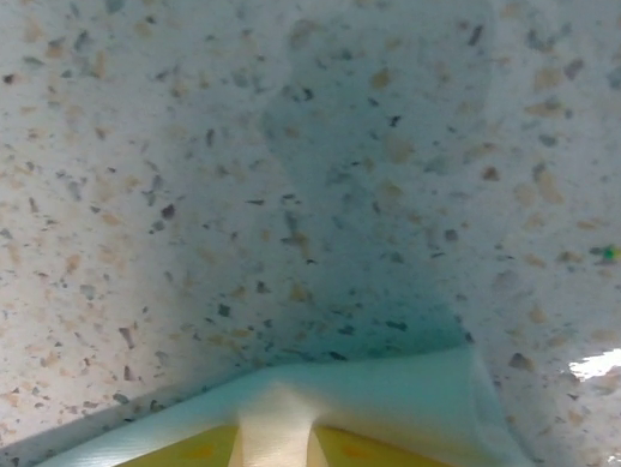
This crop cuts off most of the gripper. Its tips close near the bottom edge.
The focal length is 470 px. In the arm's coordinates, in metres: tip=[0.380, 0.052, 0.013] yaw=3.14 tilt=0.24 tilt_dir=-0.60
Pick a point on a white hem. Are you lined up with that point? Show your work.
White hem: pixel (389, 396)
Spot straight below the gripper: (277, 449)
Gap right in the picture ≈ 0.020 m
Gap up in the picture ≈ 0.017 m
Picture right, in the arm's axes = (cos(yaw), sin(yaw)) = (cos(3.14), sin(3.14)) = (-1.000, 0.002)
Picture up, in the arm's axes = (-sin(yaw), cos(yaw)) = (-0.002, -1.000)
Move = gap right * picture right + gap up * picture up = 0.020 * (-1.000, 0.002) + 0.017 * (-0.002, -1.000) = (-0.020, -0.017) m
Goal = tip + move = (0.380, 0.052) + (-0.020, -0.017) = (0.360, 0.035) m
Distance to move = sqrt((-0.020)^2 + (-0.017)^2) = 0.026 m
Lined up (within 0.02 m)? 0.026 >= 0.02, so no
